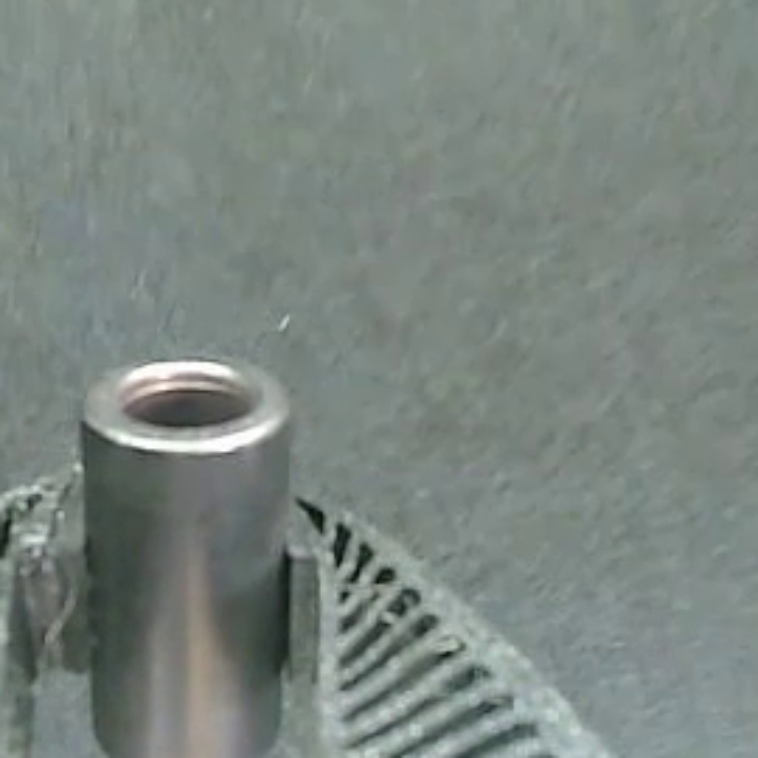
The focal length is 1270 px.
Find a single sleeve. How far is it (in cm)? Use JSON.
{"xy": [186, 638], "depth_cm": 11.6}
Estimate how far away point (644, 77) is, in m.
0.228
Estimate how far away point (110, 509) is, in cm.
11.4
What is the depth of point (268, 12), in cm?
21.5
